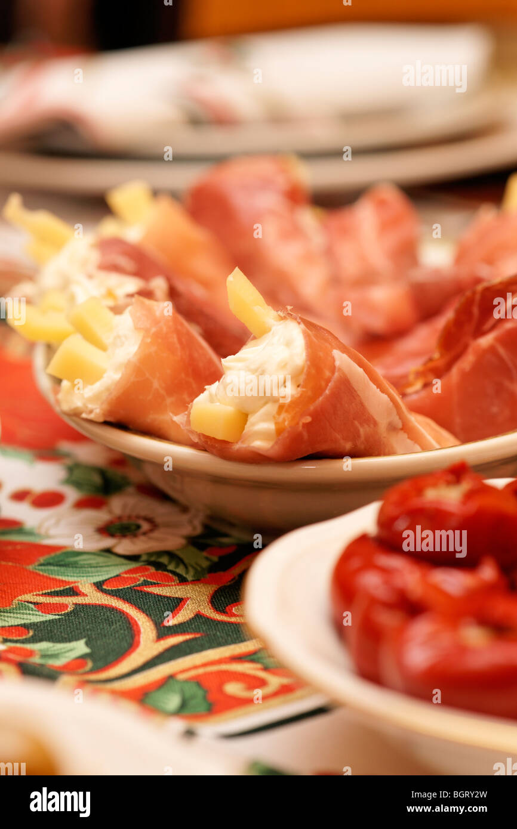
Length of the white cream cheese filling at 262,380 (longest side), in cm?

4 centimetres.

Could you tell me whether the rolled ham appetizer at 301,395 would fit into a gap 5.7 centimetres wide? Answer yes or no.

Yes.

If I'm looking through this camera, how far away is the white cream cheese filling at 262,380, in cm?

41 centimetres.

